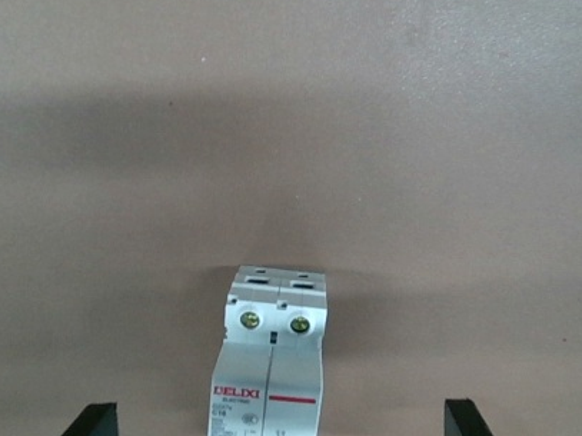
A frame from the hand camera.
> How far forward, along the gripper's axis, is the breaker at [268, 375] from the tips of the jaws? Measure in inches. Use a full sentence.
The approach-axis offset between the TCP and the breaker at [268, 375] is 0.8 in.
